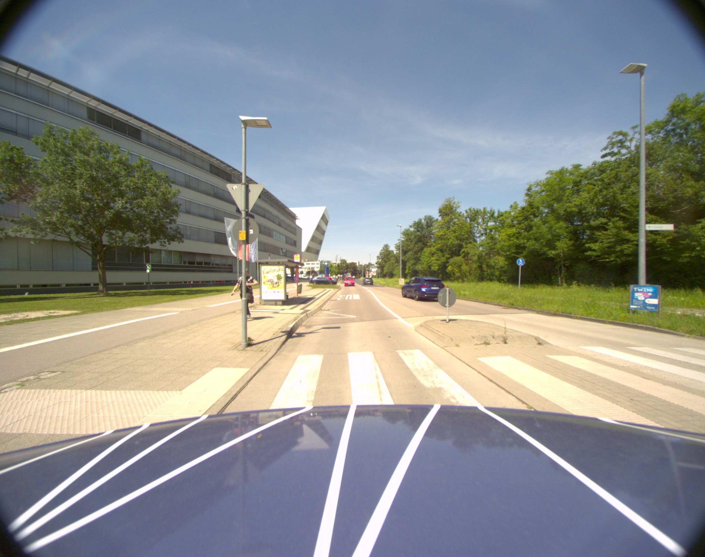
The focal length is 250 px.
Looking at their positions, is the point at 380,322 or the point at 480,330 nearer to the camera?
the point at 480,330

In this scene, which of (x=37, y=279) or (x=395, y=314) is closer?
(x=395, y=314)

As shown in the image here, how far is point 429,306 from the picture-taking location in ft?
46.4

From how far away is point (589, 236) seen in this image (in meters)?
22.9

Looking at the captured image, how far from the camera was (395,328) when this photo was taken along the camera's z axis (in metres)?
8.18

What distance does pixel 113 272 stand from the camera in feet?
83.2

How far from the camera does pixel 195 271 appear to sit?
109ft

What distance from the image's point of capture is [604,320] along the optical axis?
8.80 meters

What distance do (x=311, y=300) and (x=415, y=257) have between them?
5561 cm

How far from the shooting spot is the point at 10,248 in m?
19.9

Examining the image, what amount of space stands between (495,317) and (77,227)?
74.3 ft

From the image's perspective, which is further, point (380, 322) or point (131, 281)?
point (131, 281)

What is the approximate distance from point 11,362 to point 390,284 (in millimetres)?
35020

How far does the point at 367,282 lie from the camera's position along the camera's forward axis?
44400 millimetres

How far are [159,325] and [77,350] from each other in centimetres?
249

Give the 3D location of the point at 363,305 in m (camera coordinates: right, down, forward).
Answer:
(0.57, 1.46, 14.97)

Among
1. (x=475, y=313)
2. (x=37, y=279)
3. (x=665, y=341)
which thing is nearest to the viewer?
(x=665, y=341)

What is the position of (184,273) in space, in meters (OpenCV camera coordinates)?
(-21.71, -0.97, 31.66)

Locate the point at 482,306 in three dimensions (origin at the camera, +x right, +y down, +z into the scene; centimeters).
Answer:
(764, 148, 1473)

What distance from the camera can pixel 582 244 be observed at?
21.4m

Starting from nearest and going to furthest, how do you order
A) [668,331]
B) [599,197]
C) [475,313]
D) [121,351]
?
[121,351] → [668,331] → [475,313] → [599,197]

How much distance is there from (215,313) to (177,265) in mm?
26000

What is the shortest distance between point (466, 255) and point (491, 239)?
35.2 ft
